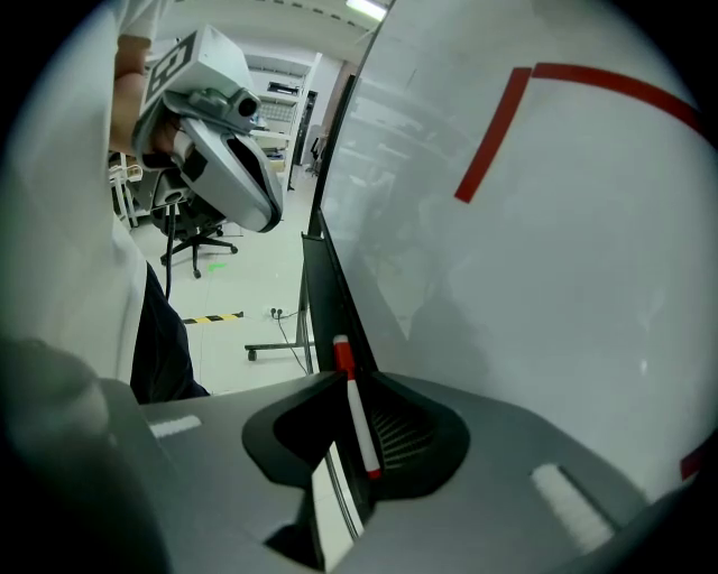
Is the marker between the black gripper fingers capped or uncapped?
The marker appears to be capped.

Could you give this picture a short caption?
Gripper holding a marker beside a whiteboard

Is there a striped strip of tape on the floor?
Yes, there is yellow and black striped tape on the floor.

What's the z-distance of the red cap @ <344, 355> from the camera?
14.6 cm

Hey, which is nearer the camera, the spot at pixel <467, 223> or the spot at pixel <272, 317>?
the spot at pixel <467, 223>

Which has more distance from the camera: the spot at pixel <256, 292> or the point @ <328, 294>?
the spot at pixel <256, 292>

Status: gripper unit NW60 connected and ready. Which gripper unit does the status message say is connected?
Unit NW60

